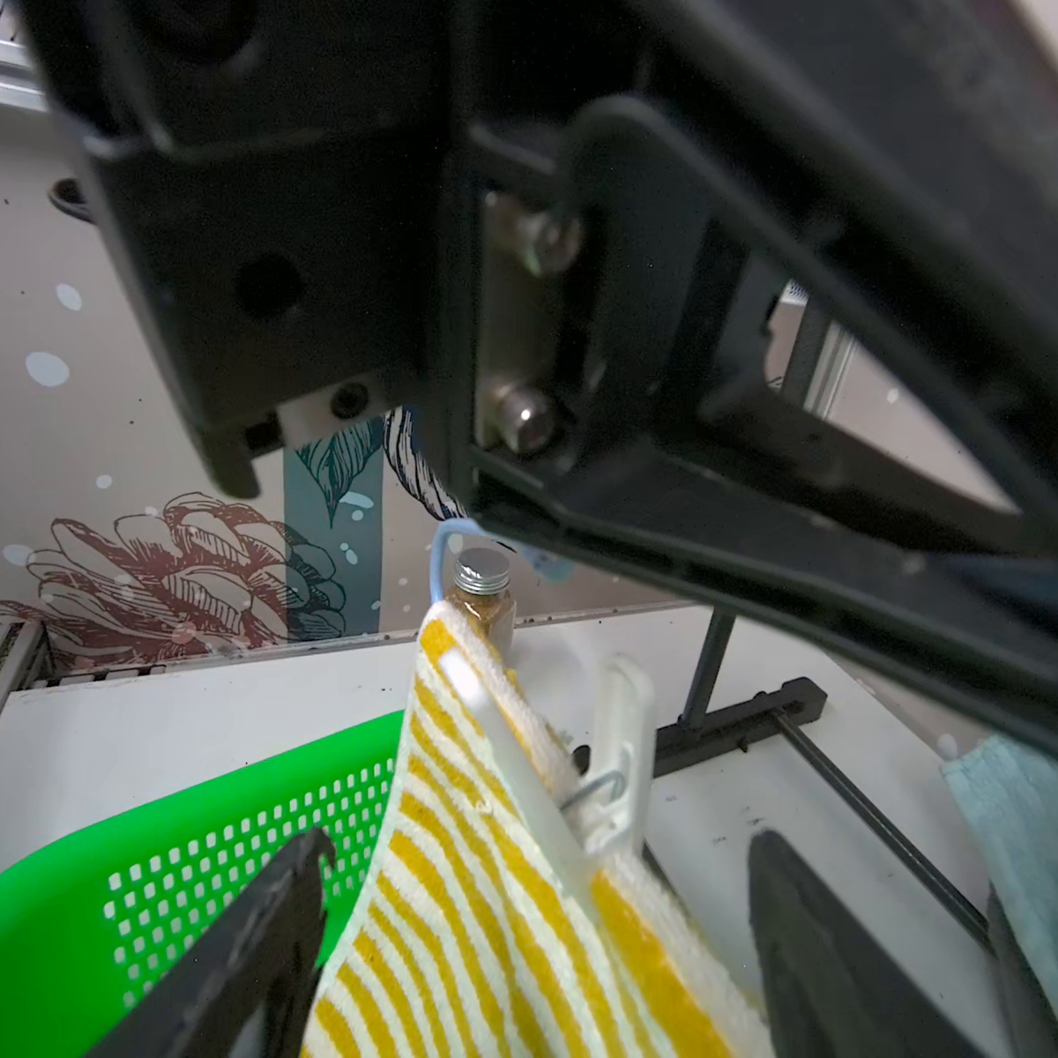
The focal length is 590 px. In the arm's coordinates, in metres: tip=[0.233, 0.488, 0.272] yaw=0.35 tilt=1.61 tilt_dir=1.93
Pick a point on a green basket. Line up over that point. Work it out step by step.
Green basket: at (49, 953)
Going straight down, the gripper lands at: (539, 861)
Error right in the image ≈ -0.166 m
Error up in the image ≈ 0.081 m (as if seen from straight overhead; perspective puts the point's pixel below the landing spot)
Image right, in the arm's axes = (cos(yaw), sin(yaw)) = (cos(0.35), sin(0.35)) = (0.939, 0.343)
Image up, in the arm's axes = (-sin(yaw), cos(yaw)) = (-0.343, 0.939)
Move = error right * image right + error up * image up = -0.166 * (0.939, 0.343) + 0.081 * (-0.343, 0.939) = (-0.184, 0.019) m
New position = tip + move = (0.233, 0.488) + (-0.184, 0.019) = (0.049, 0.507) m
Length of the move = sqrt((-0.184)^2 + 0.019^2) = 0.185 m
Lined up before moving (within 0.02 m)? 0.185 >= 0.02, so no
